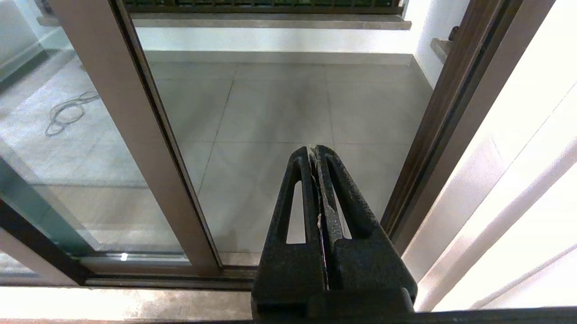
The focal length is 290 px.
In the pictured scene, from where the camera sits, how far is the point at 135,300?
1087 millimetres

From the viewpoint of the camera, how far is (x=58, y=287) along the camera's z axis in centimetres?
112.1

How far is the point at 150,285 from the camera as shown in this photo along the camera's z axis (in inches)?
44.09

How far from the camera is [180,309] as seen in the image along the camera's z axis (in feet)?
3.489

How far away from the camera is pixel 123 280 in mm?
1134

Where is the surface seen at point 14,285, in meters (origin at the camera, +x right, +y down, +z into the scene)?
(-1.077, 0.482, 1.132)

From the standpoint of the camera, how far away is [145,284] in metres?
1.122

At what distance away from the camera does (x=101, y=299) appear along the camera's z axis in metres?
1.092

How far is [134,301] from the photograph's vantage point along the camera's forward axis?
1.085m

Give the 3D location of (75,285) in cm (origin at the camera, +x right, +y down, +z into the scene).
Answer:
(-83.2, 47.9, 112.1)

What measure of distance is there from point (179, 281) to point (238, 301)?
0.829ft

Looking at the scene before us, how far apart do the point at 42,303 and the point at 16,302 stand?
95 mm

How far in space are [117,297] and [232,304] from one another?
1.459 ft
